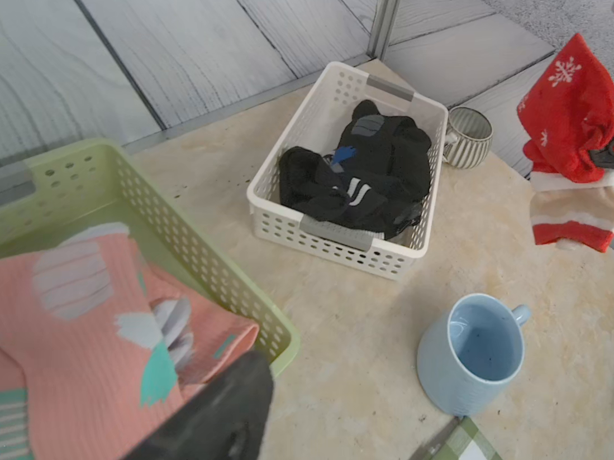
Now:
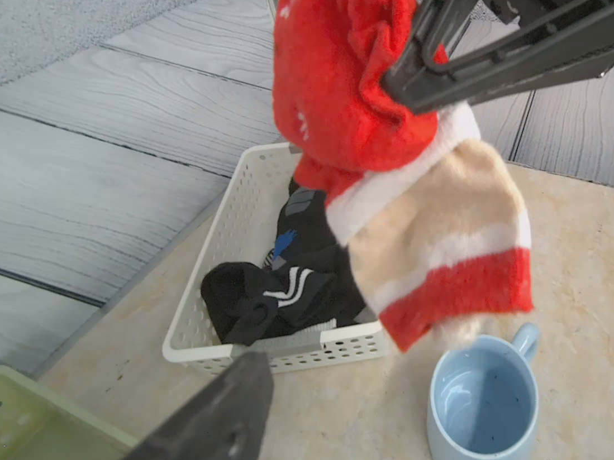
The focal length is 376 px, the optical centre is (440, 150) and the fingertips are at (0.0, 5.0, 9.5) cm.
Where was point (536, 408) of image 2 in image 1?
[518, 366]
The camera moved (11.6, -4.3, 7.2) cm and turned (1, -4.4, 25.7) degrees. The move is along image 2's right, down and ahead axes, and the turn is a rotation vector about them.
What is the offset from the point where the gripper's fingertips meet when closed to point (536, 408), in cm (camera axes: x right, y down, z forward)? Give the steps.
Same point in image 1: (518, 366)
Lens distortion: small, but non-square pixels can throw off triangulation
Depth ≈ 29.6 cm
Right of the camera ≈ 7.5 cm
Down from the camera ≈ 19.0 cm
From the fingertips = (right, down, depth) − fingertips = (7.5, 19.0, 29.6) − (0.0, 5.0, 9.5) = (7.5, 14.0, 20.1) cm
Between the fingers? no
